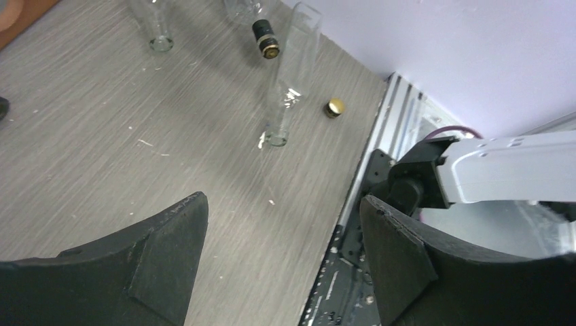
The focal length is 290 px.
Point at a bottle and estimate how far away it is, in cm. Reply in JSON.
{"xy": [289, 91], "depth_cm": 40.9}
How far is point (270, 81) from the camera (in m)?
0.461
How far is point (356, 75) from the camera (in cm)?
55.7
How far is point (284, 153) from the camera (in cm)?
42.4
